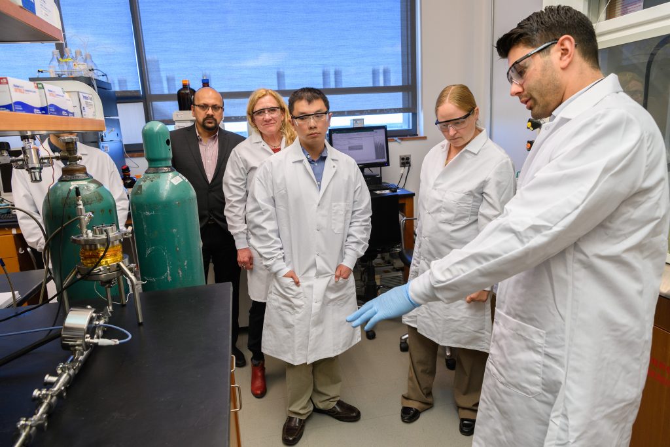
[request] What is the depth value of the red ankle boot seen at <258, 380>? Use a full sentence.
[reply] The red ankle boot seen at <258, 380> appears at a camera distance of 2.53 meters.
[request] Is the camera more than 4 meters away from the brown leather shoe seen at <341, 411>? Write 1 for yes and 0 for no.
[reply] 0
[request] How long would a straight line from the computer monitor seen at <362, 144> to the metal pressure vessel seen at <165, 219> be? Use a full sentence.
[reply] The vector from the computer monitor seen at <362, 144> to the metal pressure vessel seen at <165, 219> has a length of 2.15 meters.
[request] checking depth order, the computer monitor seen at <362, 144> or the blue latex glove seen at <384, 307> nearer the camera? Use a full sentence.
[reply] The computer monitor seen at <362, 144> and the blue latex glove seen at <384, 307> differ in depth, and the closer of them is the blue latex glove.
[request] distance camera the black-framed eyeglasses seen at <521, 69>
Use a full sentence.
[reply] Along the camera's viewing axis, the black-framed eyeglasses seen at <521, 69> is 1.42 meters out.
[request] How far away from the viewer does the point at <323, 218> sit? Use a full sentence.
[reply] The point at <323, 218> sits 2.10 meters from the camera.
[request] Of the point at <158, 136> and the point at <281, 26>, which one is farther from the camera? Use a full sentence.
[reply] Of the pair the point at <281, 26> and the point at <158, 136>, the one farther out is the point at <281, 26>.
[request] Quick one: the metal pressure vessel seen at <165, 219> or the point at <387, 233>, which is farther out from the camera? Use a full sentence.
[reply] Checking the point at <387, 233> against the metal pressure vessel seen at <165, 219>, the farther from the camera turns out to be the point at <387, 233>.
